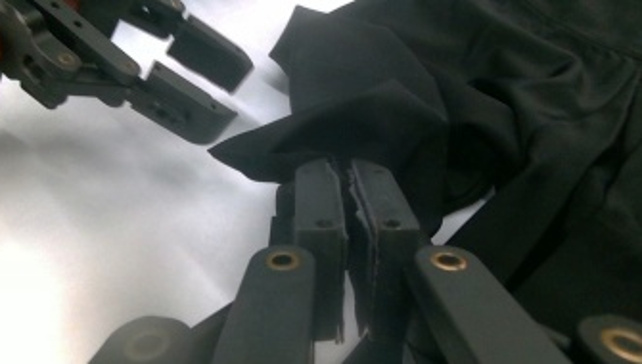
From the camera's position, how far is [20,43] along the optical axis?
142mm

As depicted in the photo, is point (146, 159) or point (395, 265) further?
point (146, 159)

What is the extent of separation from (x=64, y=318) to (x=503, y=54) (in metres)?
0.25

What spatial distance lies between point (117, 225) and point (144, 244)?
18mm

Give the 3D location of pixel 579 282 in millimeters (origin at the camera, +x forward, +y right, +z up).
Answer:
(150, 90, -35)

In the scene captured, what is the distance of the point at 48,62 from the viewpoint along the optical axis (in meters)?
0.14

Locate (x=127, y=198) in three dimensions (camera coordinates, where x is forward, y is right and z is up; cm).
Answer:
(19.7, -9.4, -0.8)

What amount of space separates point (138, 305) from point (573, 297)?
0.16 meters

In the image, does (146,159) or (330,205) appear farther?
(146,159)

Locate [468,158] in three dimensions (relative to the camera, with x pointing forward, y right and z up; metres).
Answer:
(0.185, 0.064, 0.011)

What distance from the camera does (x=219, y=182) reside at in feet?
0.66

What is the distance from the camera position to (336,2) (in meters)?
0.30

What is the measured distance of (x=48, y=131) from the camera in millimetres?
228

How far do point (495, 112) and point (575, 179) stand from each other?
0.140 ft

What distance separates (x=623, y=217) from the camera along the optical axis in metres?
0.16

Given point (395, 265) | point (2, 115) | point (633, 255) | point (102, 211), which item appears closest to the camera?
point (395, 265)

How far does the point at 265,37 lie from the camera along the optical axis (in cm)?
27.6

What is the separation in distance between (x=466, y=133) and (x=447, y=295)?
0.433 ft

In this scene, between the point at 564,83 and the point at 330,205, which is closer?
the point at 330,205

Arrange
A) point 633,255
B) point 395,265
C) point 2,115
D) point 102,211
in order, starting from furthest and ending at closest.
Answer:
point 2,115 → point 102,211 → point 633,255 → point 395,265

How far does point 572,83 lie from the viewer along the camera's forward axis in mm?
202

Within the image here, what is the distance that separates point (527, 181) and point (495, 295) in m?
0.10

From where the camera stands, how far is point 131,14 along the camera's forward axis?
0.631 ft
